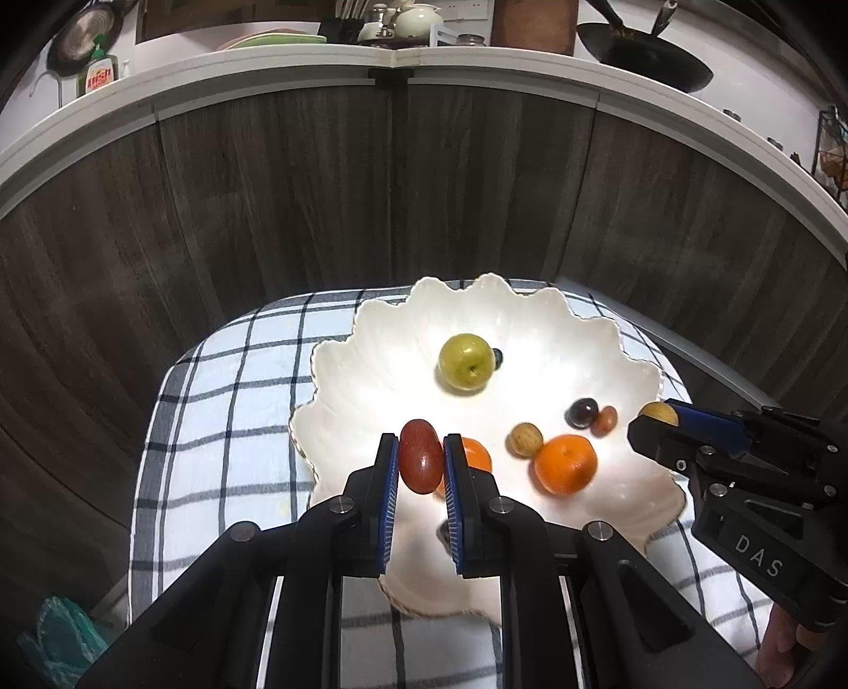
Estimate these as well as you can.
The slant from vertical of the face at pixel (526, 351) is 43°.
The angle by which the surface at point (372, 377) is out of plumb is 38°.
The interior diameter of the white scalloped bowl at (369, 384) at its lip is 264 millimeters.
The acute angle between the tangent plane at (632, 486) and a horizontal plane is 56°.
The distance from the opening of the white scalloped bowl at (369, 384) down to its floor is 61 millimeters.
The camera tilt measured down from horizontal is 43°.
